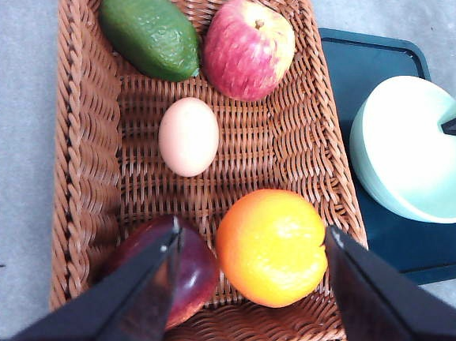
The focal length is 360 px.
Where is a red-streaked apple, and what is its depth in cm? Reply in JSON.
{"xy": [247, 50], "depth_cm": 25.8}
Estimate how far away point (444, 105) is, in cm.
36.6
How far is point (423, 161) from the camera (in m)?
0.38
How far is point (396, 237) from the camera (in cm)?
34.9
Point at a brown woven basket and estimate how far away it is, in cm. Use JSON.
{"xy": [90, 160], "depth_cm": 22.0}
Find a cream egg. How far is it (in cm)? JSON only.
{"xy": [190, 136], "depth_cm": 25.0}
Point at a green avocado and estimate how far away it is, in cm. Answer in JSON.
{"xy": [150, 31], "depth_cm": 25.4}
